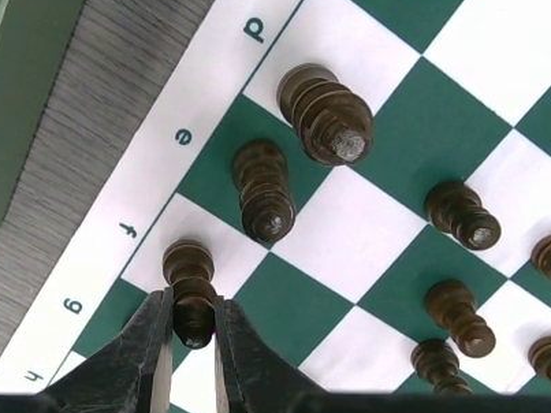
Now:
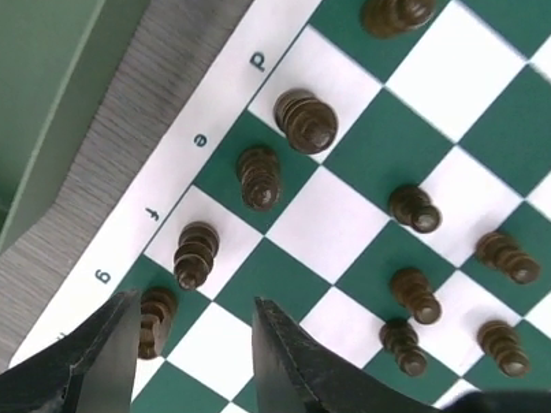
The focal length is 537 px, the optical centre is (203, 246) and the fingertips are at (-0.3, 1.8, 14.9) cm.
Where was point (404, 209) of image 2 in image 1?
[447, 216]
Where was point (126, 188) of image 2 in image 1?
[93, 199]
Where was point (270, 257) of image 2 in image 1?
[277, 275]
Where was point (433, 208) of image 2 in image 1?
[489, 217]
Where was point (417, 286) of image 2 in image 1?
[462, 306]
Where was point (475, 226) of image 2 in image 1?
[533, 228]
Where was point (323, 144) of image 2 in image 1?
[353, 156]
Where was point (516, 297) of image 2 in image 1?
out of view
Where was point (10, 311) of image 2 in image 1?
out of view
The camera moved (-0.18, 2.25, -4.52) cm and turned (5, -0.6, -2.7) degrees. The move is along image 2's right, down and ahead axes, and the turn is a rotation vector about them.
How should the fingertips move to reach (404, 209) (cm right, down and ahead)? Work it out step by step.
Same point in image 1: (447, 216)
Lens distortion: small
Corrected for the turn = (447, 216) rotated by (-5, 0.6, 2.7) degrees = (454, 275)
Shift in y = 275 - 209 = 66 px
Pixels from centre = 275 - 246 = 29 px
Depth = (focal length × move down - pixels from centre × move ahead) / shift = (537 × 2.25 - 29 × (-4.52)) / 66 = (1208.25 - (-131.08)) / 66 = 1339.33 / 66 = 20.3 cm
Right of the camera = (x - centre x) × depth / focal length = (404 - 203) × 20.3 / 537 = 7.6 cm
Down from the camera = (y - centre y) × depth / focal length = (209 - 246) × 20.3 / 537 = -1.4 cm
Offset = (right, down, depth) - fingertips = (7.6, -1.4, 20.3) - (-0.3, 1.8, 14.9) = (7.9, -3.2, 5.4) cm
Would the fingertips close on that exact spot? no
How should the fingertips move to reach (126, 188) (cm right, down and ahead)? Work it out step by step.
Same point in image 1: (93, 199)
Lens distortion: small
Corrected for the turn = (93, 199) rotated by (-5, 0.6, 2.7) degrees = (101, 241)
Shift in y = 241 - 188 = 53 px
Pixels from centre = 241 - 246 = -5 px
Depth = (focal length × move down - pixels from centre × move ahead) / shift = (537 × 2.25 - (-5) × (-4.52)) / 53 = (1208.25 - 22.6) / 53 = 1185.65 / 53 = 22.4 cm
Right of the camera = (x - centre x) × depth / focal length = (126 - 203) × 22.4 / 537 = -3.2 cm
Down from the camera = (y - centre y) × depth / focal length = (188 - 246) × 22.4 / 537 = -2.4 cm
Offset = (right, down, depth) - fingertips = (-3.2, -2.4, 22.4) - (-0.3, 1.8, 14.9) = (-2.9, -4.2, 7.5) cm
Would the fingertips close on that exact spot? no
